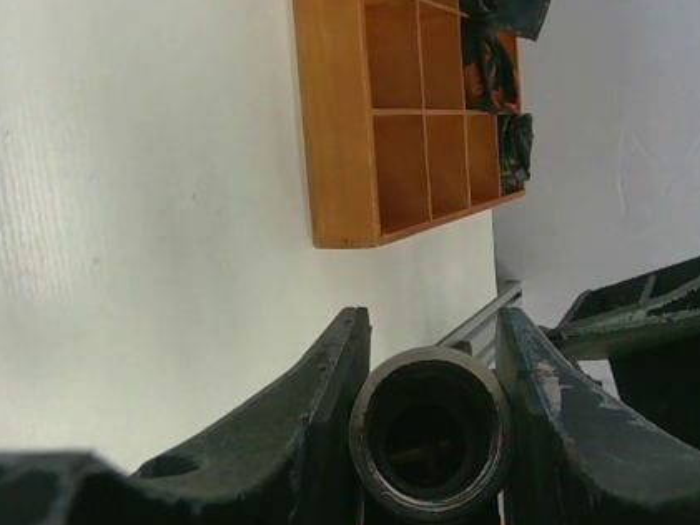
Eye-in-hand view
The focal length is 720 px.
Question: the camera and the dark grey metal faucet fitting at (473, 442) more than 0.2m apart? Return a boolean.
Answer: false

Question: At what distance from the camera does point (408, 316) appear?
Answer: 0.621m, roughly.

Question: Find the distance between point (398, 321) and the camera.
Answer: Close to 0.604m.

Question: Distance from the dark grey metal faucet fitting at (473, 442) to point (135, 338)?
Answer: Close to 0.272m.

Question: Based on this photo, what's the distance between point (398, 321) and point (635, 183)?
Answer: Around 0.379m.

